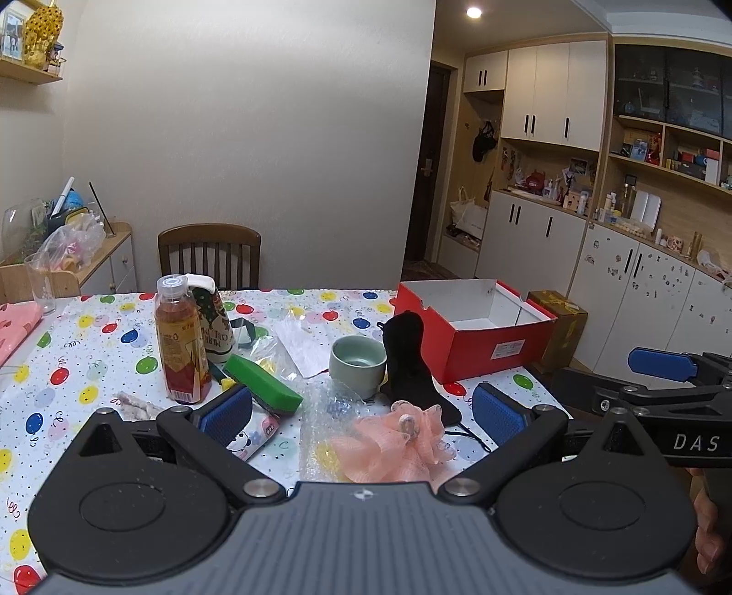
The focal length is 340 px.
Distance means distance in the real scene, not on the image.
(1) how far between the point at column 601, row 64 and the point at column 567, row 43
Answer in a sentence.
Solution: They're about 0.35 m apart.
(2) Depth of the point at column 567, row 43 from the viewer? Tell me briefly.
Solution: Looks like 1.51 m.
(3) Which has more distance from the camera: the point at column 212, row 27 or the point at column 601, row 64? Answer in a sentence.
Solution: That's the point at column 601, row 64.
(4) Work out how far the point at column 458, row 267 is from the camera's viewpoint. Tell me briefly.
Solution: 3.07 m.
